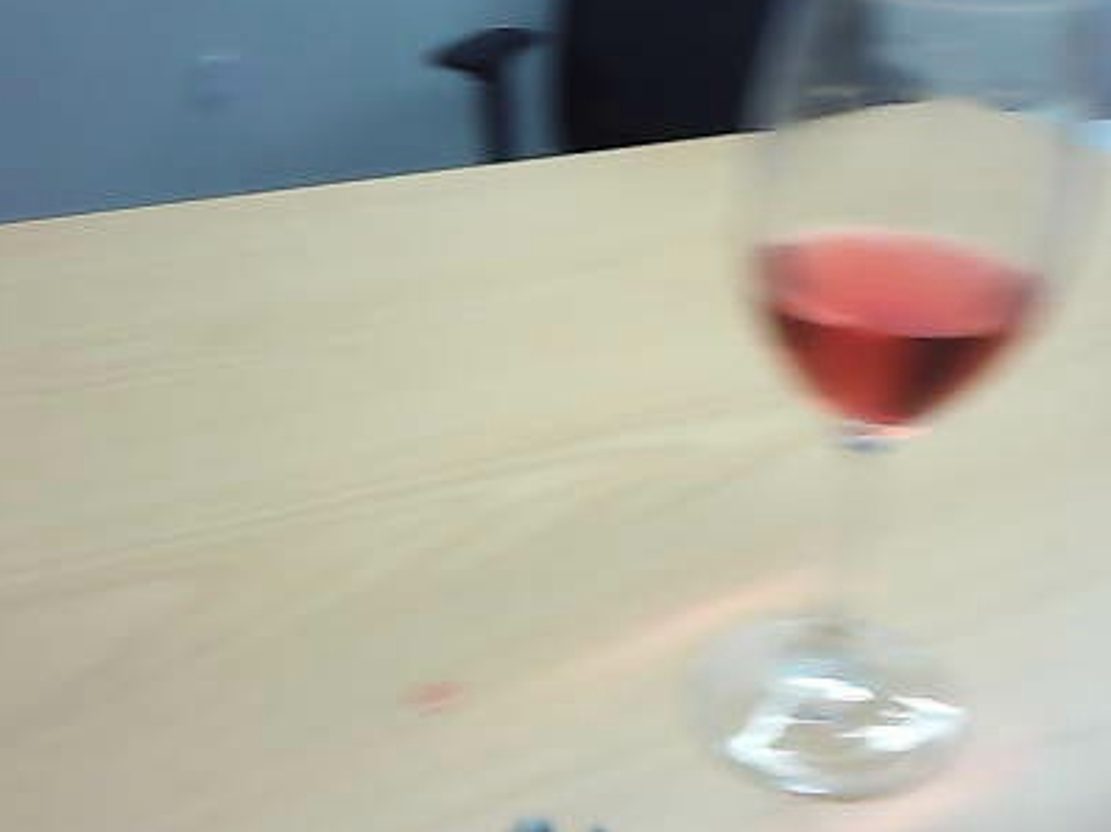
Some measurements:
The estimated depth of the red liquid from the camera is 26.6 centimeters.
In reality, the red liquid is 5.2 centimeters wide.
